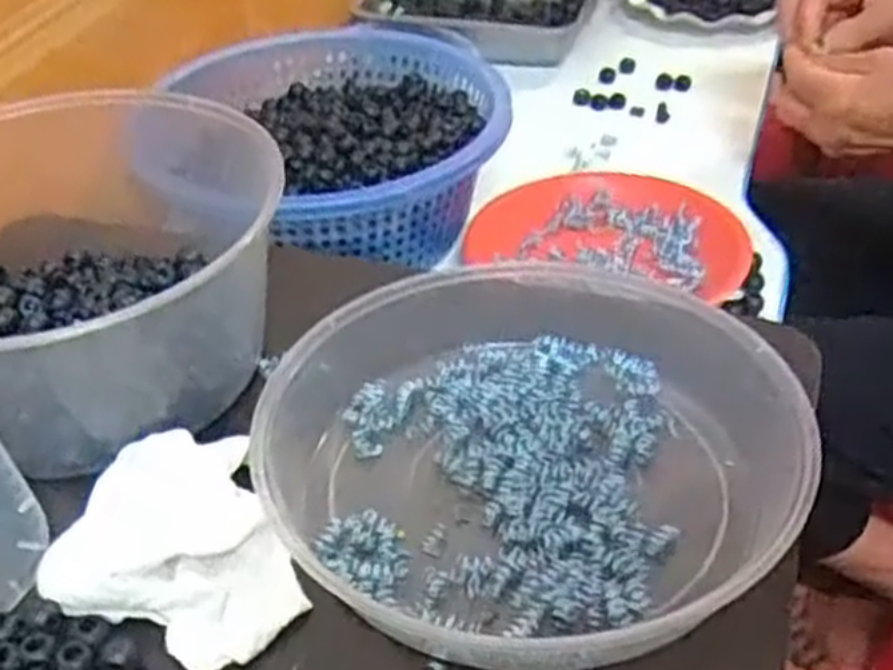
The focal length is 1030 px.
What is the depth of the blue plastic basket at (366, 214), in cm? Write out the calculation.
Edge pixels: (162, 88), (509, 88)
Actual size ≈ 25.4 cm
Apparent size = 509 - 162 = 347 px
Depth = focal length * actual size / apparent size = 1030 * 25.4 / 347 = 75.4 cm
